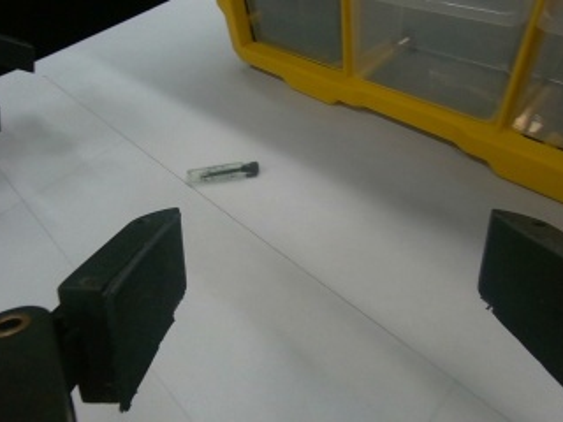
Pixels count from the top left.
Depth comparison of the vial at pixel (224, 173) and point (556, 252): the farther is the vial at pixel (224, 173).
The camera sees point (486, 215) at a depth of 0.225m.
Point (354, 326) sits 0.195m from the camera.
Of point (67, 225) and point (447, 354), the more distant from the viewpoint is point (67, 225).
